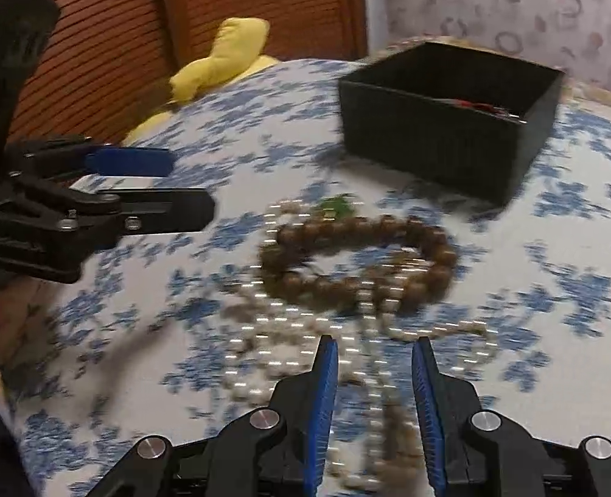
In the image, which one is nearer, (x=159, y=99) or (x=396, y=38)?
(x=159, y=99)

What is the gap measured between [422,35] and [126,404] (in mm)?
2356

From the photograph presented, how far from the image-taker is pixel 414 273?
6.43 inches

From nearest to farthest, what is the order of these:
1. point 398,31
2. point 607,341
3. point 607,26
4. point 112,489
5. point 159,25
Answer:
point 112,489, point 607,341, point 159,25, point 607,26, point 398,31

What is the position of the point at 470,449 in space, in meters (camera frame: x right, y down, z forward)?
(0.034, 0.044, 0.067)

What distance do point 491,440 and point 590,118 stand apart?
0.34 metres

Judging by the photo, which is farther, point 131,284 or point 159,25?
point 159,25

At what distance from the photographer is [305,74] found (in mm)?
423

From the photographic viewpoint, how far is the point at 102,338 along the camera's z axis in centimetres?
18.7

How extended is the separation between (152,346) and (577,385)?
0.20 meters

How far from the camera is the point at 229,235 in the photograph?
226 mm

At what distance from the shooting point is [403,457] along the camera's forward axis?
0.12m

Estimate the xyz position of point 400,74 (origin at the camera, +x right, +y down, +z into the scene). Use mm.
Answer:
(73, -143, 276)

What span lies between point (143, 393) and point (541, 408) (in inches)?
6.83

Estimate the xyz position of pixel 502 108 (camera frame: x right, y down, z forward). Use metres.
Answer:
(0.157, -0.118, 0.262)

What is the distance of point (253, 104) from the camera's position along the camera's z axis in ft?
1.25

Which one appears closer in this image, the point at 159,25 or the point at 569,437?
the point at 569,437

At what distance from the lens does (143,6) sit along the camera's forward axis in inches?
28.13

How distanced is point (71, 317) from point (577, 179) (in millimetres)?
347

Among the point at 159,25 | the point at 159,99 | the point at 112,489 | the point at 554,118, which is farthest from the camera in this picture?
the point at 159,25

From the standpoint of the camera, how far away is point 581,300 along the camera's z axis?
14.2cm

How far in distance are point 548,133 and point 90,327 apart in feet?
1.09

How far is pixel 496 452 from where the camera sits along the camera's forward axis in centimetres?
6.2
